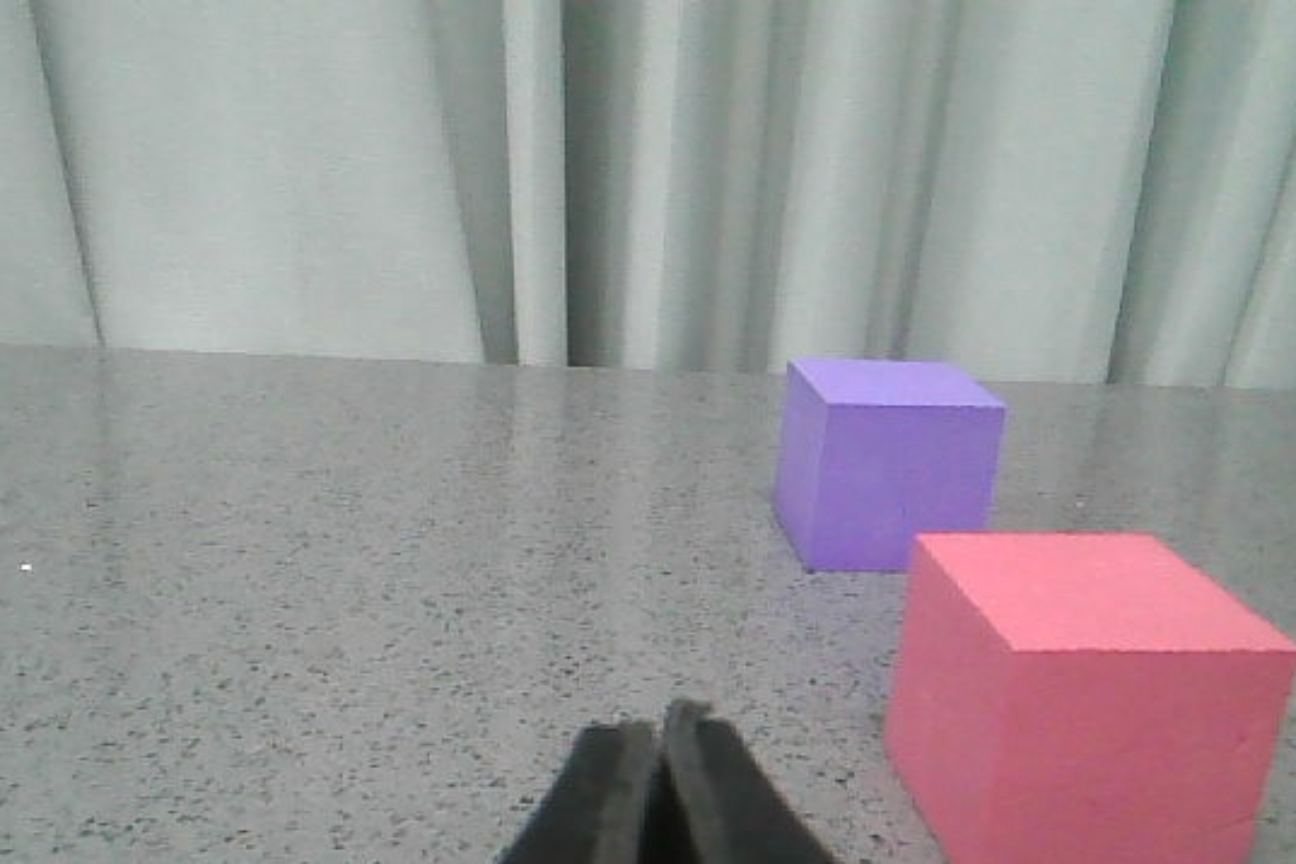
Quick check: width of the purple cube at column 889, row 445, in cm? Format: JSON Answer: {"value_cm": 7.9}
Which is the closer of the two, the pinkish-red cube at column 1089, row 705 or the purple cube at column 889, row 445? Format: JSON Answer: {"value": "pinkish-red cube"}
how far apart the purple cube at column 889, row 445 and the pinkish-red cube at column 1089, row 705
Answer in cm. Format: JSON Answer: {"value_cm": 16.6}
